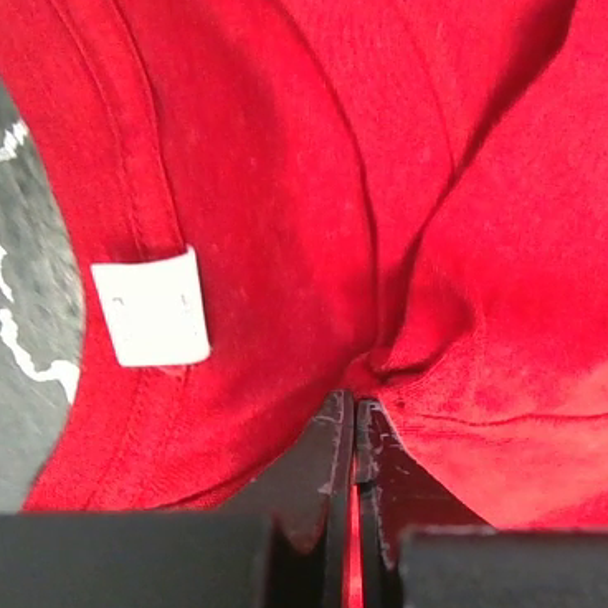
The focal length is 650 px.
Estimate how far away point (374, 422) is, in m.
0.124
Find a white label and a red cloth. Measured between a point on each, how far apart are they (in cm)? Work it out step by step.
White label: pixel (152, 299), depth ≈ 13.9 cm
Red cloth: pixel (541, 189), depth ≈ 14.4 cm
Difference in the image plane ≈ 8.9 cm
Depth difference = 14.4 − 13.9 = 0.5 cm
Total distance = √(difference in the image plane² + depth difference²) = √(8.9² + 0.5²) = 8.9 cm
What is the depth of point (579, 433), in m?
0.174
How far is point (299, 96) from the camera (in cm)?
13.4
